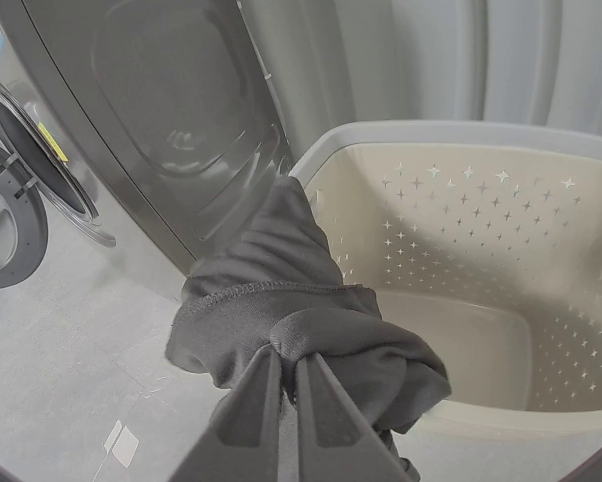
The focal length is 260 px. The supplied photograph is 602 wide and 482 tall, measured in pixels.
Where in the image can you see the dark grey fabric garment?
(272,297)

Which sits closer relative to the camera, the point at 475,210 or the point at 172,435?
the point at 475,210

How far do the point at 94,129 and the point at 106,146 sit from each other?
23 millimetres

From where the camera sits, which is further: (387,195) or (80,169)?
(387,195)

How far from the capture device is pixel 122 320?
2.136ft

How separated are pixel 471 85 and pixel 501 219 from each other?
38.6cm

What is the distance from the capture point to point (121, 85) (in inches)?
8.80

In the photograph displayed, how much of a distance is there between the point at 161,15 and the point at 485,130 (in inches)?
16.71

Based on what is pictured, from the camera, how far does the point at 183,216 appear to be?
347 mm

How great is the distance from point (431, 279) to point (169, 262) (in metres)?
0.438

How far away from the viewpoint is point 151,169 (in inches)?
11.29

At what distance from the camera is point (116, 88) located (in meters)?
0.219

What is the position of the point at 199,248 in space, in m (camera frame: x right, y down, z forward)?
(-0.156, 0.013, 0.383)

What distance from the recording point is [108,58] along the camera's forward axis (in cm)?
19.9

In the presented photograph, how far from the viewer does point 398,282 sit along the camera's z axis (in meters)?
0.499

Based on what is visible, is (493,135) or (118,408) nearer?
(493,135)

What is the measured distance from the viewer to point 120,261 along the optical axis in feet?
1.847

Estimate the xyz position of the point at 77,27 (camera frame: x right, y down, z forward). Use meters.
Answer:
(-0.233, -0.217, 0.154)
